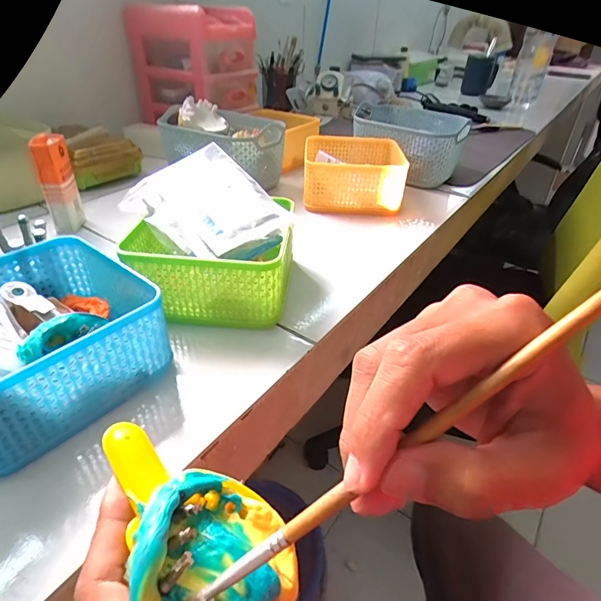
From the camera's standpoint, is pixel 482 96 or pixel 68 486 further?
pixel 482 96

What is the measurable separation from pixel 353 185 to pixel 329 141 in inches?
5.03

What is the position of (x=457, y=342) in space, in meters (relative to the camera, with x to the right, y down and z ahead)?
(0.049, 0.013, 0.128)

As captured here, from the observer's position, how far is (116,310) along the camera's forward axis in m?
0.331

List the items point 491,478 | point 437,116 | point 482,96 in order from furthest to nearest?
point 482,96 > point 437,116 > point 491,478

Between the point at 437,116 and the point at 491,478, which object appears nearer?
the point at 491,478

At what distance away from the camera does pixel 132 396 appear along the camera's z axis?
27.3cm

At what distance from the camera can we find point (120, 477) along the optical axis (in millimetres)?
173

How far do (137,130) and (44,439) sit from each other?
0.556 metres

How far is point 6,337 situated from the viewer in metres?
0.243

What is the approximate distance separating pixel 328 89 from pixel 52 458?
3.110 feet

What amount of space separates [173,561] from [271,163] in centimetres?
48.7

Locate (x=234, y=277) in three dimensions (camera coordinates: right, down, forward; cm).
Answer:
(-5.0, -1.7, 30.7)

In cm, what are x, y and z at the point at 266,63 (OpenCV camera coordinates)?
(-7.1, -49.6, 84.8)

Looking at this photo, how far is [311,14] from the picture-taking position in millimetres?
967

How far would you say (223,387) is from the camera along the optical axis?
0.311 meters

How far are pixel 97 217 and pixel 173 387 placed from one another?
286 mm

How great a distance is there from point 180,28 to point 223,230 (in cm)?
45.5

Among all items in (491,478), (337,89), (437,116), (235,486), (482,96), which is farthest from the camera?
(482,96)

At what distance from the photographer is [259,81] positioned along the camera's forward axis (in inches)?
35.26

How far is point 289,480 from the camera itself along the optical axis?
1.107 meters

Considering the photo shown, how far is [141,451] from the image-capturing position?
186 mm

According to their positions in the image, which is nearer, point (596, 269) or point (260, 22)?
point (596, 269)
